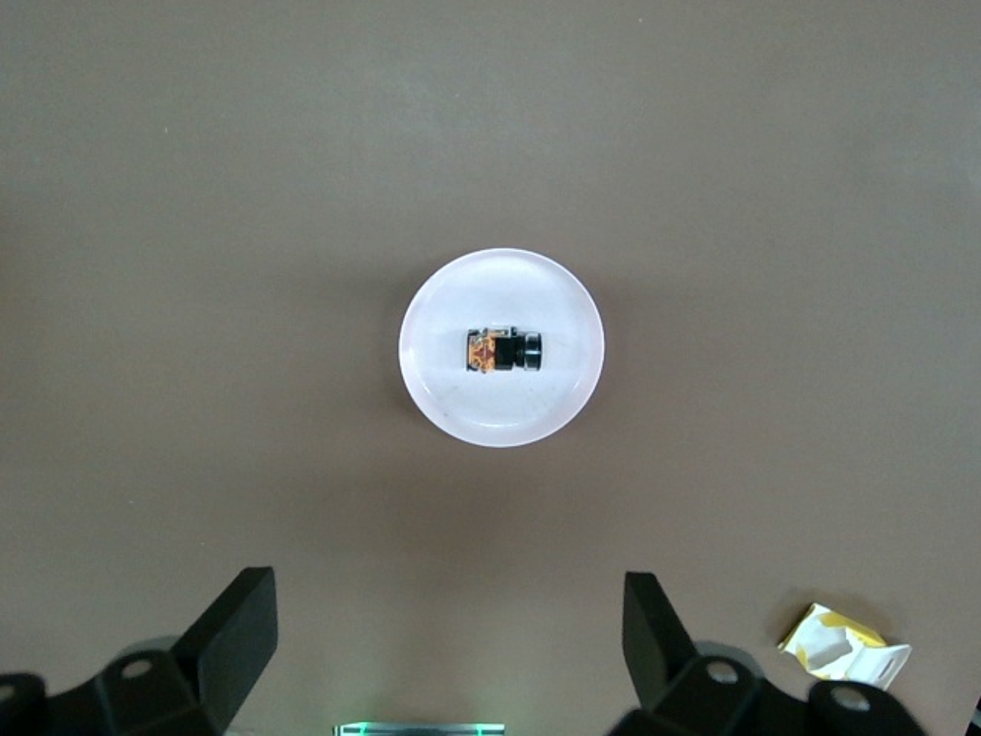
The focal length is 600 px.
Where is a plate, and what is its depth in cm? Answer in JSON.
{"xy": [452, 405], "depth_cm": 56.0}
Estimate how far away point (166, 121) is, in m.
0.48
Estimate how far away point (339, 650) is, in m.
0.64
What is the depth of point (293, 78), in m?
0.48
